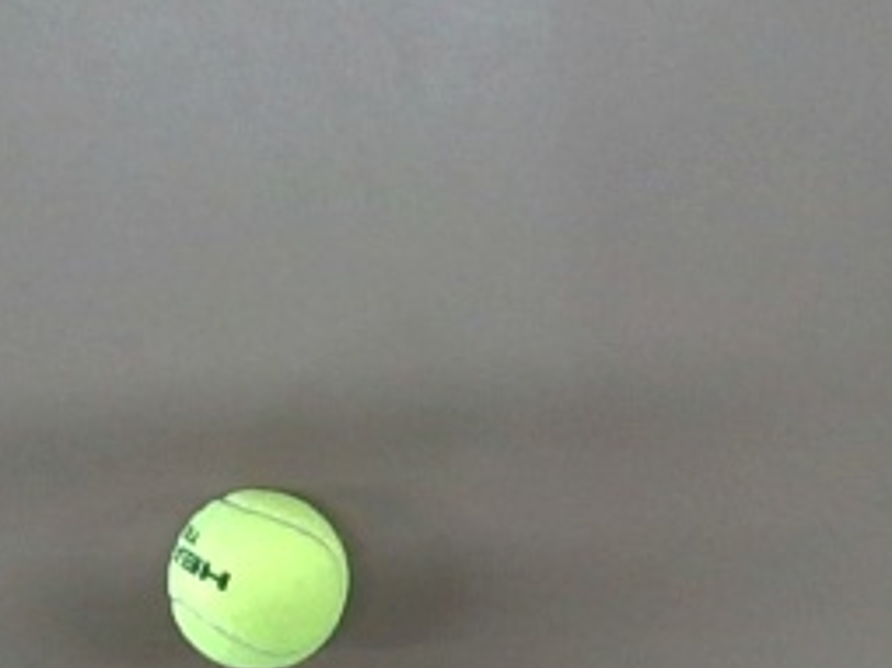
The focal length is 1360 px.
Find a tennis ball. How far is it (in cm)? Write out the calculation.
Location: (257, 568)
Edges: (169, 580), (348, 580)
Size in the image = 348 − 169 = 179 px
Physical size ≈ 6.3 cm
Depth = focal length × physical size ÷ size in the image = 1360 × 6.3 ÷ 179 = 47.9 cm
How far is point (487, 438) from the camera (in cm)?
53.0
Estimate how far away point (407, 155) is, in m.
0.518
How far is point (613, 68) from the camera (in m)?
0.516
